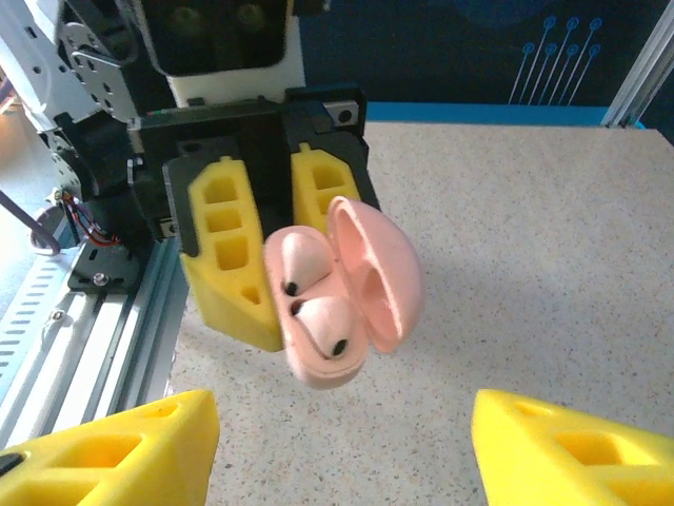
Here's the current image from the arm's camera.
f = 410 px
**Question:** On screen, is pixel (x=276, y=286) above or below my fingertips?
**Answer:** above

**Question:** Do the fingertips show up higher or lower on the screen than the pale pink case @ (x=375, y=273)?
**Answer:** lower

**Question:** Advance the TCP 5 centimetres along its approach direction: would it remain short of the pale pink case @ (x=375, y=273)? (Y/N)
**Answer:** N

